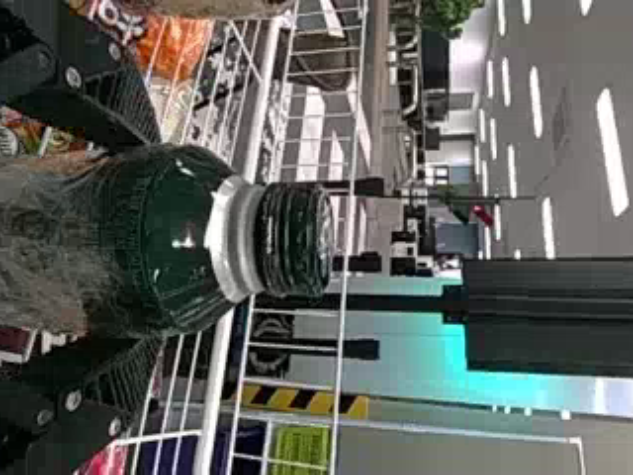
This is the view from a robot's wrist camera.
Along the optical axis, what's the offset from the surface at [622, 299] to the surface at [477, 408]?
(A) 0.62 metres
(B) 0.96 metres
A

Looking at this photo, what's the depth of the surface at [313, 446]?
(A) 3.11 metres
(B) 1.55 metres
B

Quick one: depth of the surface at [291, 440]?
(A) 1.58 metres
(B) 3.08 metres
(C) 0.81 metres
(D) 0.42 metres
A

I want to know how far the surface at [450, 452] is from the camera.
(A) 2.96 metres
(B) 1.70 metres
B

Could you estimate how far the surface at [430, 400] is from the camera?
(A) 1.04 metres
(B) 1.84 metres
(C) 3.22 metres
B

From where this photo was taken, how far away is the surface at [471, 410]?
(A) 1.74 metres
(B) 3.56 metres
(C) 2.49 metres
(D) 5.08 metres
A

